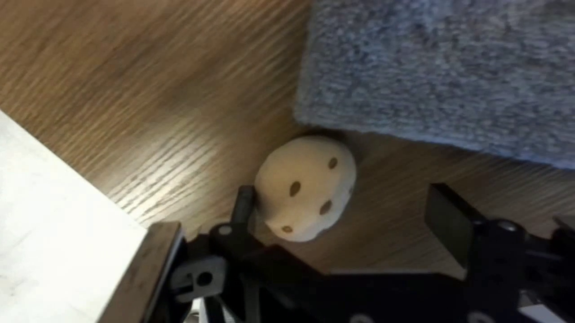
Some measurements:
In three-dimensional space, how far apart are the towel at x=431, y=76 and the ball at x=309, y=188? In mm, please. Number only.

65

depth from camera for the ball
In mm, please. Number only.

143

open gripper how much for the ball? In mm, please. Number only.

44

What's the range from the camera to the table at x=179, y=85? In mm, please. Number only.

155

